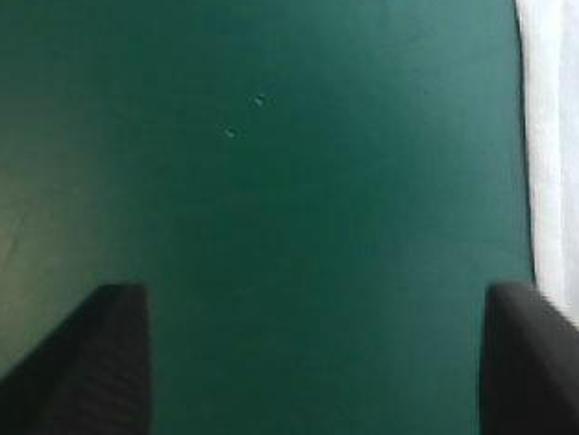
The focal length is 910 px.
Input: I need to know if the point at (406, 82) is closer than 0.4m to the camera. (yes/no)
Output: yes
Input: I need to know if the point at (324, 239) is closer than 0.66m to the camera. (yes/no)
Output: yes
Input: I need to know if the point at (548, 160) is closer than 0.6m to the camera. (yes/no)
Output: yes
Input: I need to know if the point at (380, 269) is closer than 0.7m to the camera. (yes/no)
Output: yes
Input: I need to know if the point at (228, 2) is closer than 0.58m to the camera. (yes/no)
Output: yes
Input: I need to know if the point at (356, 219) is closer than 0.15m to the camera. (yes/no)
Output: no
